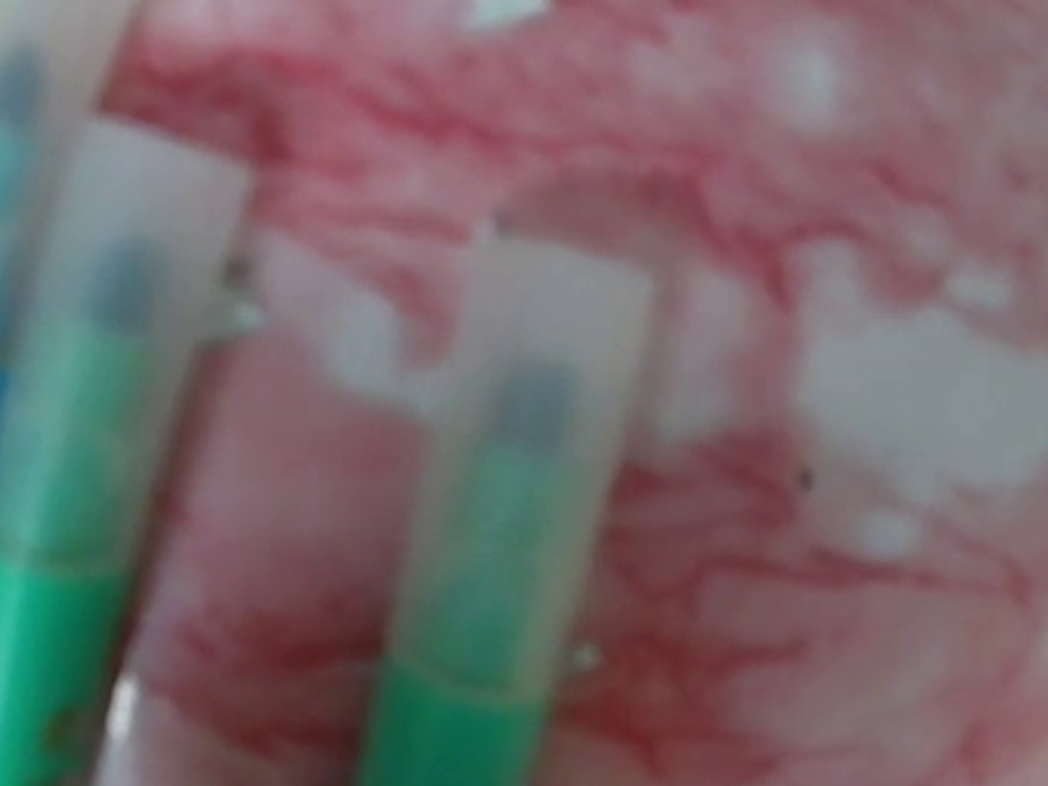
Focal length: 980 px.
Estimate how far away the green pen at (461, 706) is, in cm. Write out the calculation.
Real size ≈ 1.5 cm
Edge pixels: (375, 686), (542, 725)
Size in the image = √((542 - 375)² + (725 - 686)²) = 171 px
Distance = focal length · real size / size in the image = 980 · 1.5 / 171 = 8.6 cm
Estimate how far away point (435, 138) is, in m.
0.08
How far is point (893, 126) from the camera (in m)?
0.08
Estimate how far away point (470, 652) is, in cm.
7.8
